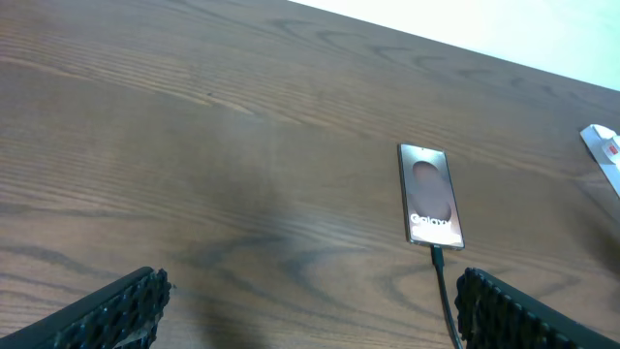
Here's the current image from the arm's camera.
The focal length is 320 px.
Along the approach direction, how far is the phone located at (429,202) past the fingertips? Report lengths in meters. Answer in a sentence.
Along where the gripper points, the separation between its tips and the phone located at (429,202) is 0.302 m.
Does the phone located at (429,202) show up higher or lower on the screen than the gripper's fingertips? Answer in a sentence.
The phone located at (429,202) is higher in the photo.
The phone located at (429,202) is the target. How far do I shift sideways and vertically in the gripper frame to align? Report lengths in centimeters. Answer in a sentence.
The alignment correction needed for the phone located at (429,202) in the end effector's frame is 16.1 cm to the right and 15.2 cm down.
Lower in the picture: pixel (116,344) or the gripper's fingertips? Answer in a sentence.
Pixel (116,344) is lower in the picture.
